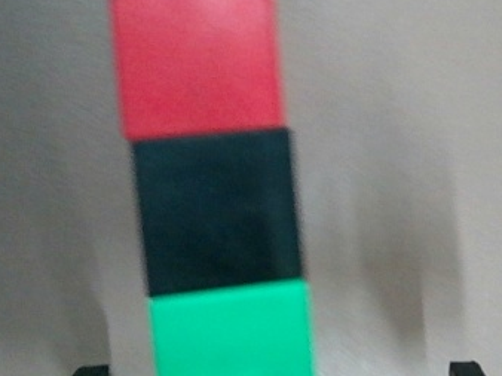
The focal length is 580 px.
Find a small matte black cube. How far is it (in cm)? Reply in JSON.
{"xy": [217, 195], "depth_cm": 12.2}
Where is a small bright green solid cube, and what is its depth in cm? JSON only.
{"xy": [233, 347], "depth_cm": 12.4}
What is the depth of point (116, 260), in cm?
15.5
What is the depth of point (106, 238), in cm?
15.5
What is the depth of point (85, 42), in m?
0.153
